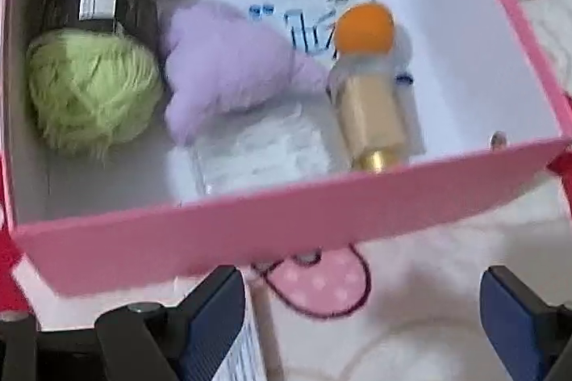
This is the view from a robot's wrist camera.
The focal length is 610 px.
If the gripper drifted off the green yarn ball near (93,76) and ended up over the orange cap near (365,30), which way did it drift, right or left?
right
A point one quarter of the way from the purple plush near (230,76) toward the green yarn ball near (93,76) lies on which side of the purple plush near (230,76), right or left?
left
